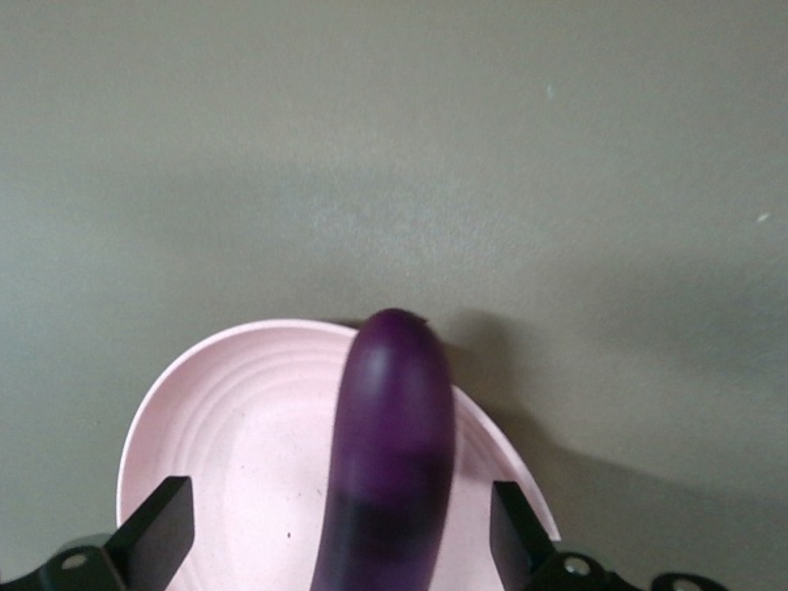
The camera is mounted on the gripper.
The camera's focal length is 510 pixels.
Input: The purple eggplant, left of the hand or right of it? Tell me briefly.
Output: I'd say right.
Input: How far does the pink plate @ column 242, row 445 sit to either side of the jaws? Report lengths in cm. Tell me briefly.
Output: It comes to 4.9cm left.
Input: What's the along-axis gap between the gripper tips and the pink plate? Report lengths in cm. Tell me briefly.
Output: Around 6.0cm forward.
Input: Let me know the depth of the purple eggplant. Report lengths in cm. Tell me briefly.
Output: Close to 14.1cm.
